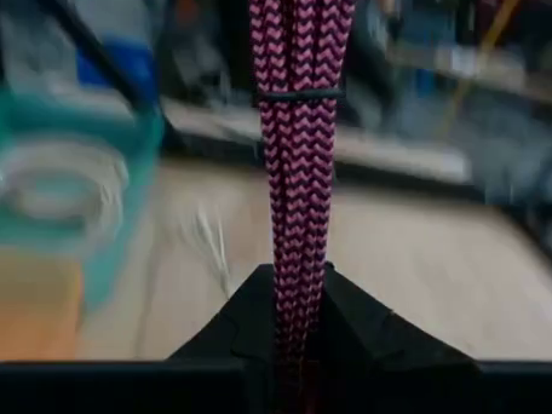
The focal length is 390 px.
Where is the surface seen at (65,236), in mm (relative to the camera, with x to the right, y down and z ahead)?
(-194, 27, 348)

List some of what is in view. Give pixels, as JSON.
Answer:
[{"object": "black tie", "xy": [294, 97]}]

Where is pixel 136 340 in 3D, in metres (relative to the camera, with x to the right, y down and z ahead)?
(-0.105, 0.101, 0.285)

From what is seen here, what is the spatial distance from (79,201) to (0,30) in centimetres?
22.8

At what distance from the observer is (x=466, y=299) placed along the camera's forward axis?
0.423 meters

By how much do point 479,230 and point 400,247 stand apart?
152 millimetres

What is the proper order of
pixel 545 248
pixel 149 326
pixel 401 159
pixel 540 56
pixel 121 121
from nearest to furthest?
1. pixel 149 326
2. pixel 121 121
3. pixel 545 248
4. pixel 401 159
5. pixel 540 56

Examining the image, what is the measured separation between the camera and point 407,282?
1.379 ft

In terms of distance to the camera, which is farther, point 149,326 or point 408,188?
point 408,188

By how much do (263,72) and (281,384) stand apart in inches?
2.45

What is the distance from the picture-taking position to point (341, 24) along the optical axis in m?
0.071

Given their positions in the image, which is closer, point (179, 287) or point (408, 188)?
point (179, 287)

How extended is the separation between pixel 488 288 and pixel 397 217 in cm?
13.2

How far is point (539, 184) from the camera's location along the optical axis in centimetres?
283.6

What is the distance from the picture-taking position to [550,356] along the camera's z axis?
38.6 centimetres

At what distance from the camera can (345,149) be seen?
2.037 ft

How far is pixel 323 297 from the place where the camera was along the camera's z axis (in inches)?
3.26

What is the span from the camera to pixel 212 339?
0.063 meters
